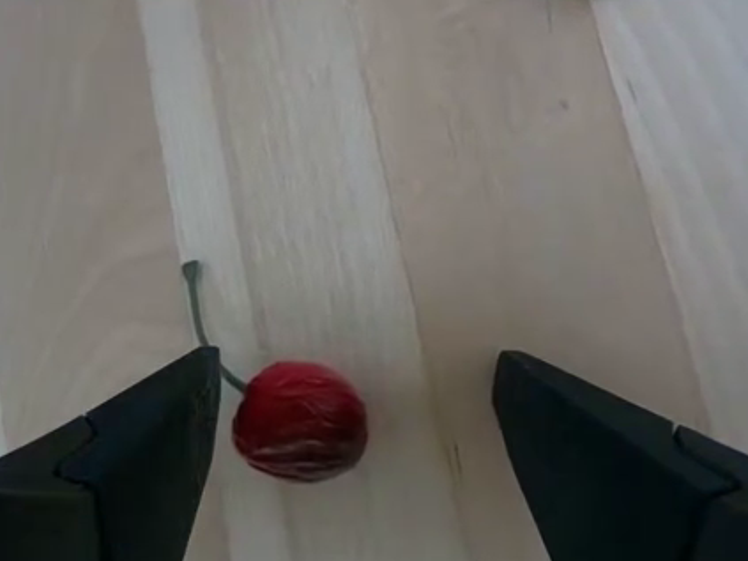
the red cherry distance from viewpoint: 10.0 centimetres
the red cherry measured width: 2.4 centimetres
